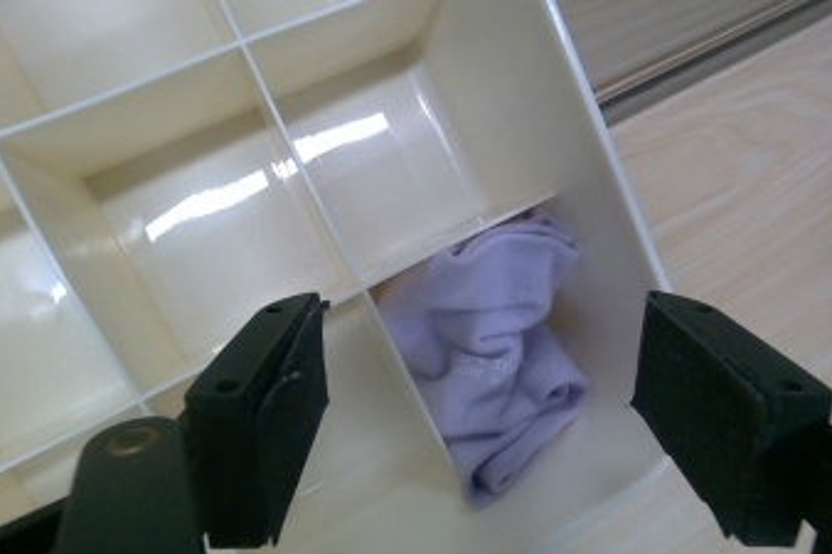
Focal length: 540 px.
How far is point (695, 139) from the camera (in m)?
0.210
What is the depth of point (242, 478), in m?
0.070
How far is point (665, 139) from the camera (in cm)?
20.6
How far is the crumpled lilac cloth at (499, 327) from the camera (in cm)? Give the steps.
True span ~ 5.9 cm
Opposite edges: (460, 244), (552, 438)
Span in the image = sqrt((552 - 460)**2 + (438 - 244)**2) = 215 px
Depth = focal length * true span / span in the image = 540 * 5.9 / 215 = 14.8 cm
